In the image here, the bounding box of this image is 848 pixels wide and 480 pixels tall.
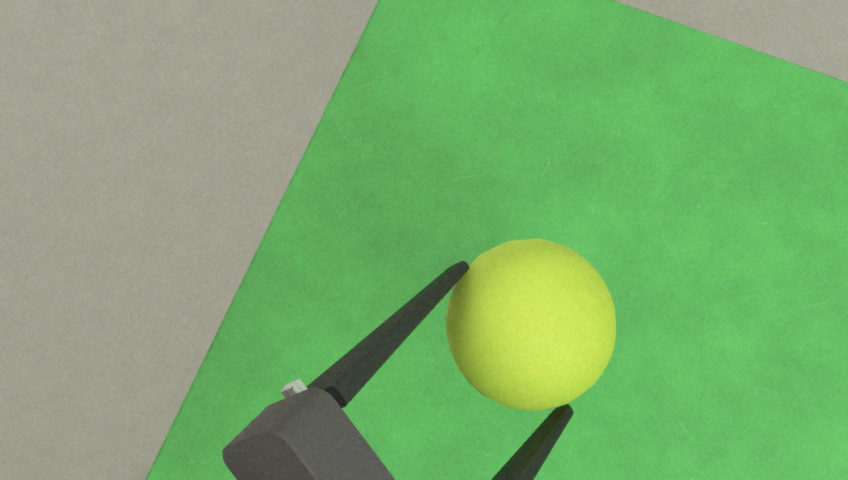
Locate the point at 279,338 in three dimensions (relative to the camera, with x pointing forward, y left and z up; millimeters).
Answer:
(800, 81, -55)

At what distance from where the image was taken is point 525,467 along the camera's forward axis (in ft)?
2.079

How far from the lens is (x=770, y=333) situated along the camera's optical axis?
0.801 m

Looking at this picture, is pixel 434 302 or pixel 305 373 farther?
pixel 305 373

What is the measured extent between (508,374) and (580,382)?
0.113 feet

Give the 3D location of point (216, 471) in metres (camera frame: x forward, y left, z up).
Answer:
(0.772, 0.112, -0.125)

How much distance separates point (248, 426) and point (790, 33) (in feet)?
4.585

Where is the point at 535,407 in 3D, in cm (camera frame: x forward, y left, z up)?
(65.8, -5.1, -7.7)

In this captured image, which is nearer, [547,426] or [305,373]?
[547,426]

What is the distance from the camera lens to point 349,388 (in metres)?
0.577

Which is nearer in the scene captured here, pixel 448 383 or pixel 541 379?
pixel 541 379

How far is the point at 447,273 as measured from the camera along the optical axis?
650 mm

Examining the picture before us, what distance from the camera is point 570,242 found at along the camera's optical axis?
2.692ft

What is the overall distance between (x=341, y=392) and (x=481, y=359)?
9.1cm

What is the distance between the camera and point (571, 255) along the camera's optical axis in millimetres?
658

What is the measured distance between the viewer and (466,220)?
32.49 inches

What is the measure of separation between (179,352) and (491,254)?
1.068 m

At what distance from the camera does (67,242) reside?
1.722m

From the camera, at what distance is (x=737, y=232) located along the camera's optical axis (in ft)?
2.699

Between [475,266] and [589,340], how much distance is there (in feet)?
0.205

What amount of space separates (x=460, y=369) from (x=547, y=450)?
0.179 ft
